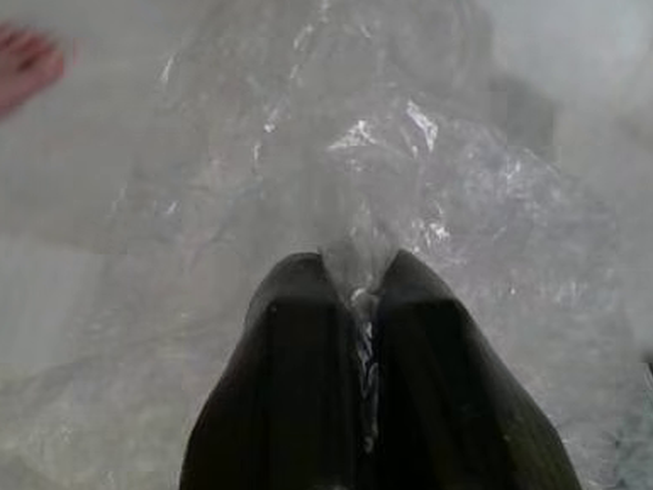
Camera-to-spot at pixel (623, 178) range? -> 659 mm.
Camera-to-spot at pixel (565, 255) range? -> 126 mm.
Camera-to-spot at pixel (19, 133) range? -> 649 mm.
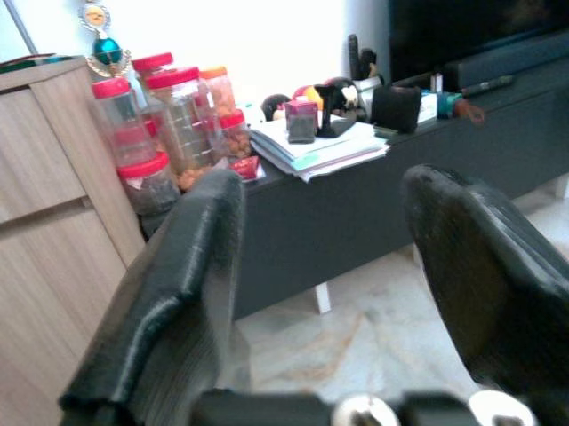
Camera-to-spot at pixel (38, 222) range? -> 487 mm.
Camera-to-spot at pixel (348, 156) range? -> 775 mm.
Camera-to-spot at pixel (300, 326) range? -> 1092 mm.
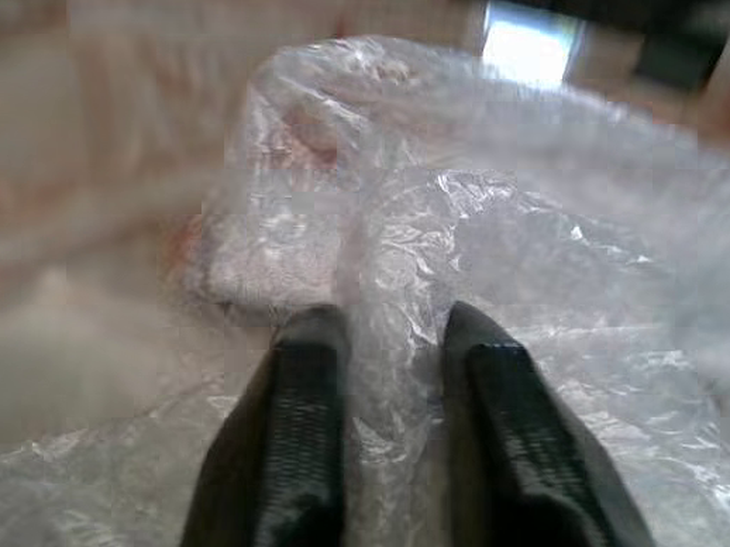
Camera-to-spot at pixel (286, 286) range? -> 127 mm.
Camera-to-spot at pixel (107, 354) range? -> 163 mm.
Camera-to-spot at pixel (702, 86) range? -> 551 mm.
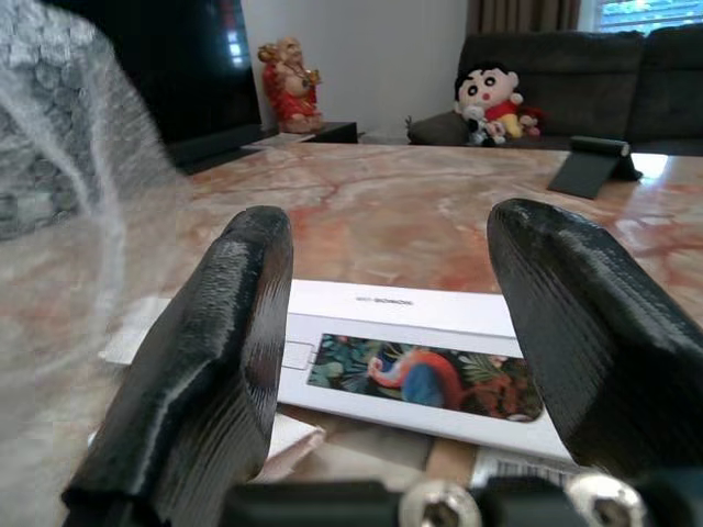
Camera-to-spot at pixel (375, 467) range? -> 222 mm.
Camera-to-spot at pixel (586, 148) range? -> 561 mm.
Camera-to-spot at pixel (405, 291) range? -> 305 mm.
